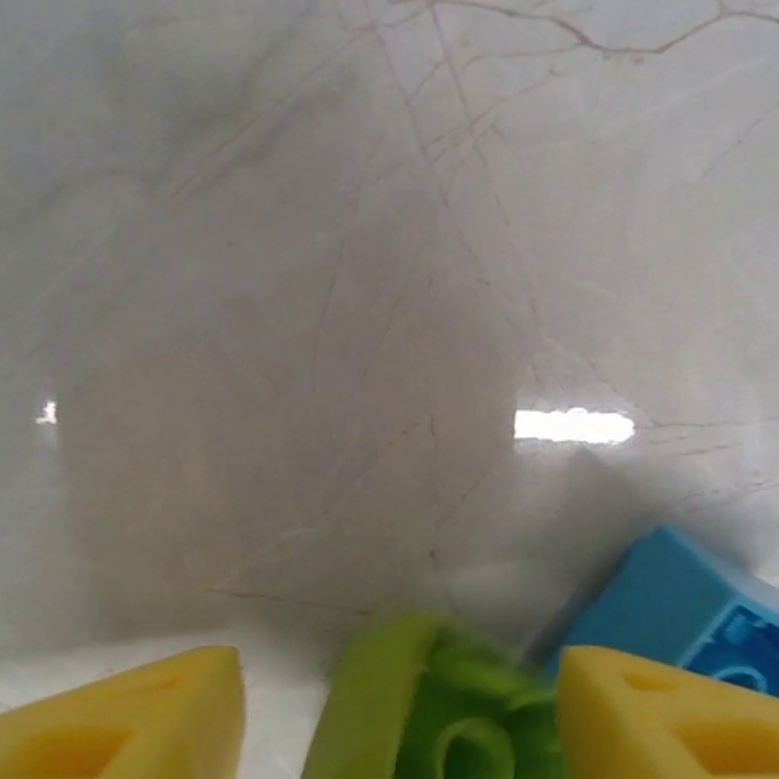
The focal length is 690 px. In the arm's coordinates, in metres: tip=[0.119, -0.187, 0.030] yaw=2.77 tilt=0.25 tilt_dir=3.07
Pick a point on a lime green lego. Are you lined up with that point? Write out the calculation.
Lime green lego: pixel (431, 744)
Where the gripper would land: (400, 682)
Error right in the image ≈ 0.003 m
Error up in the image ≈ -0.006 m
Image right, in the arm's axes = (cos(yaw), sin(yaw)) = (cos(2.77), sin(2.77)) = (-0.932, 0.363)
Image up, in the arm's axes = (-sin(yaw), cos(yaw)) = (-0.363, -0.932)
Move = error right × image right + error up × image up = 0.003 × (-0.932, 0.363) + (-0.006) × (-0.363, -0.932) = (-0.001, 0.007) m
Goal = tip + move = (0.119, -0.187) + (-0.001, 0.007) = (0.118, -0.180) m
Length of the move = √((-0.001)² + 0.007²) = 0.007 m
Lined up (within 0.02 m)? 0.007 < 0.02, so yes
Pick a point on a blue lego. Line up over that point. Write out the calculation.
Blue lego: pixel (711, 622)
Where the gripper would land: (400, 682)
Error right in the image ≈ 0.047 m
Error up in the image ≈ 0.003 m
Image right, in the arm's axes = (cos(yaw), sin(yaw)) = (cos(2.77), sin(2.77)) = (-0.932, 0.363)
Image up, in the arm's axes = (-sin(yaw), cos(yaw)) = (-0.363, -0.932)
Move = error right × image right + error up × image up = 0.047 × (-0.932, 0.363) + 0.003 × (-0.363, -0.932) = (-0.045, 0.014) m
Goal = tip + move = (0.119, -0.187) + (-0.045, 0.014) = (0.074, -0.173) m
Length of the move = √((-0.045)² + 0.014²) = 0.047 m
Lined up to begin with (within 0.02 m)? 0.047 ≥ 0.02, so no
